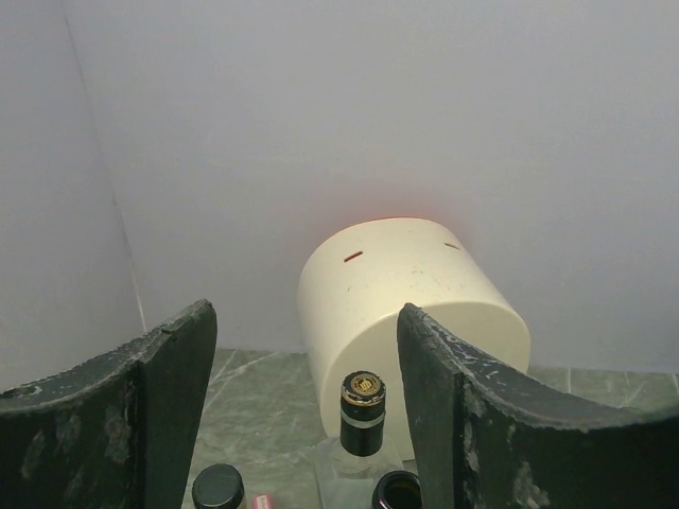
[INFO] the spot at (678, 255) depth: 0.596 meters
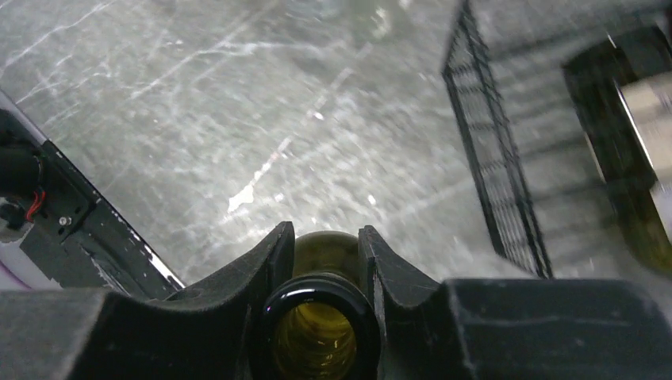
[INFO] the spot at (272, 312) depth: 0.088 meters
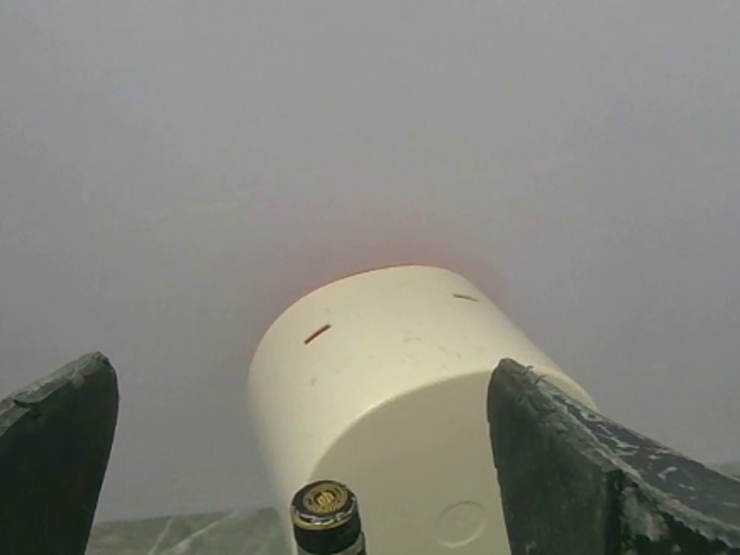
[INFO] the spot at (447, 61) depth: 0.568 meters
